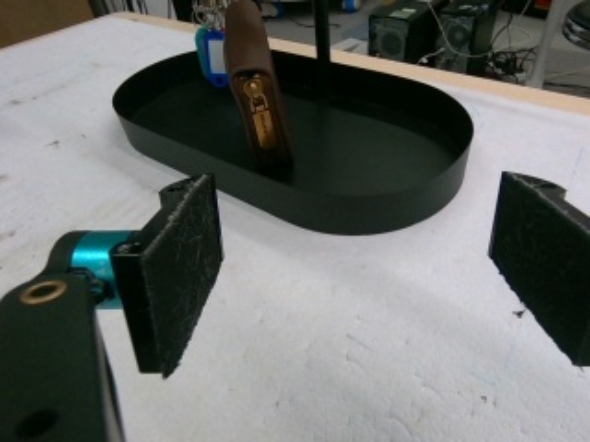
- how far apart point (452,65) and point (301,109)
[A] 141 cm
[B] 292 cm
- A
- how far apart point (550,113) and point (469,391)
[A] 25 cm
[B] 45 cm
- A
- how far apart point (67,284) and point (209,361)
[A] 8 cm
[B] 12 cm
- B
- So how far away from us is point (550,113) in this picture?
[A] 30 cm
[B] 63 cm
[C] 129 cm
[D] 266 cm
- A
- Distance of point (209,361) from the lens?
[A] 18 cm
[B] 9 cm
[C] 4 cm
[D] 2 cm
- A
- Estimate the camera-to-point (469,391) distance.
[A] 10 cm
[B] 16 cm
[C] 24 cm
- B
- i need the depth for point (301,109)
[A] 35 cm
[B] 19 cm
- A
